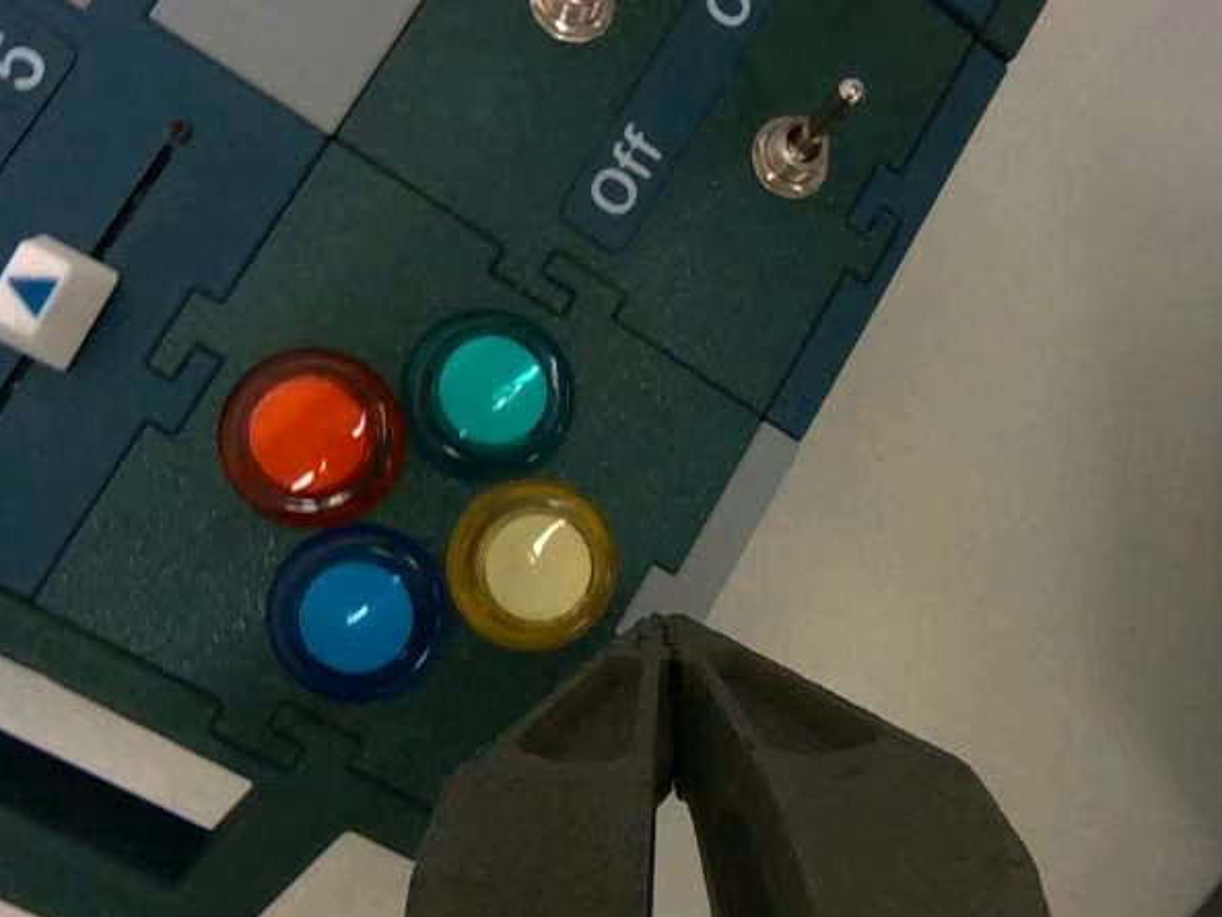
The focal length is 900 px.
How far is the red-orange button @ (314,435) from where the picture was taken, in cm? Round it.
16 centimeters
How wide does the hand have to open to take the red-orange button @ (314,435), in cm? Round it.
3 centimeters
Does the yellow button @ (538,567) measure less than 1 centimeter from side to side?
no
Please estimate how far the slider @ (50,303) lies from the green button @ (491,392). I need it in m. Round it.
0.07 meters
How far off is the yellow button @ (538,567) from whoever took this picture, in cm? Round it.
17 centimeters
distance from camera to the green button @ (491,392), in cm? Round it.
16 centimeters
